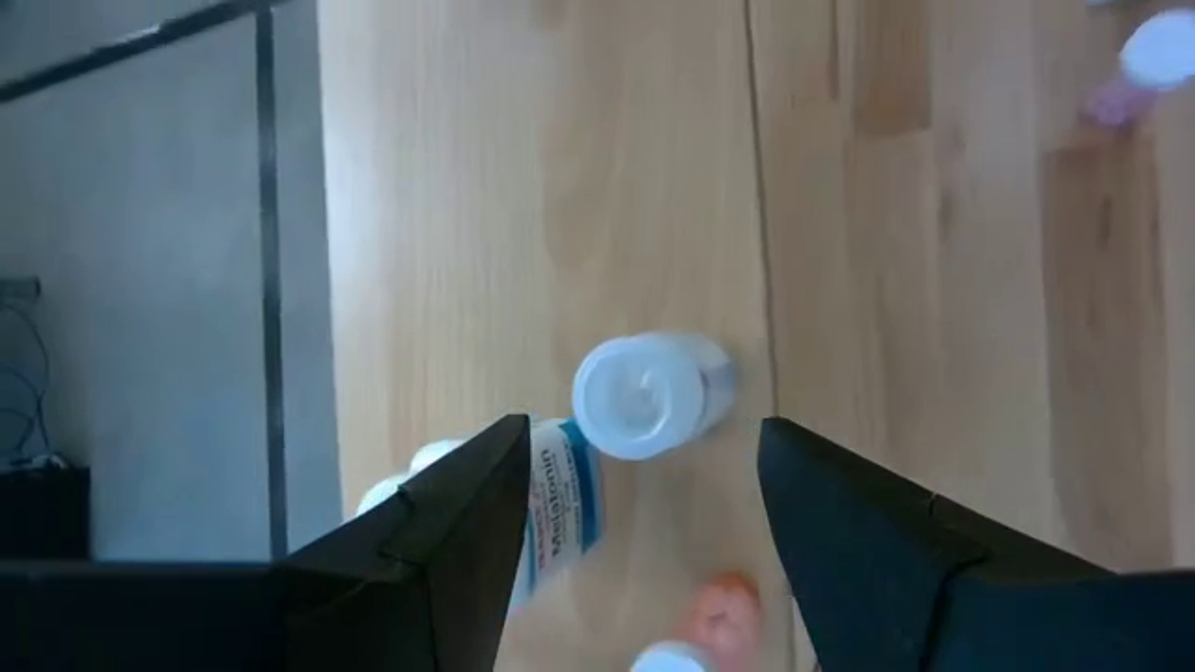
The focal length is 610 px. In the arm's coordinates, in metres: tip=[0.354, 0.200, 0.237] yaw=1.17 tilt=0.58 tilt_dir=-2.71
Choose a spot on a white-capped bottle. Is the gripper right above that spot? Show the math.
White-capped bottle: pixel (645, 394)
Spot straight below the gripper: (818, 387)
Gap right in the picture ≈ -0.017 m
Gap up in the picture ≈ 0.007 m
Picture right, in the arm's axes = (cos(yaw), sin(yaw)) = (cos(1.17), sin(1.17)) = (0.390, 0.921)
Picture up, in the arm's axes = (-sin(yaw), cos(yaw)) = (-0.921, 0.390)
Move = gap right · picture right + gap up · picture up = -0.017 · (0.390, 0.921) + 0.007 · (-0.921, 0.390) = (-0.013, -0.013) m
New position = tip + move = (0.354, 0.200) + (-0.013, -0.013) = (0.341, 0.187) m
Distance to move = √((-0.013)² + (-0.013)²) = 0.018 m
Lined up (within 0.02 m)? 0.018 < 0.02, so yes
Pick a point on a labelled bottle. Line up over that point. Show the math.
Labelled bottle: pixel (557, 508)
Spot straight below the gripper: (818, 387)
Gap right in the picture ≈ -0.053 m
Gap up in the picture ≈ -0.029 m
Picture right, in the arm's axes = (cos(yaw), sin(yaw)) = (cos(1.17), sin(1.17)) = (0.390, 0.921)
Picture up, in the arm's axes = (-sin(yaw), cos(yaw)) = (-0.921, 0.390)
Move = gap right · picture right + gap up · picture up = -0.053 · (0.390, 0.921) + (-0.029) · (-0.921, 0.390) = (0.006, -0.060) m
New position = tip + move = (0.354, 0.200) + (0.006, -0.060) = (0.360, 0.140) m
Distance to move = √(0.006² + (-0.060)²) = 0.060 m
Lined up before the move (within 0.02 m)? 0.060 ≥ 0.02, so no
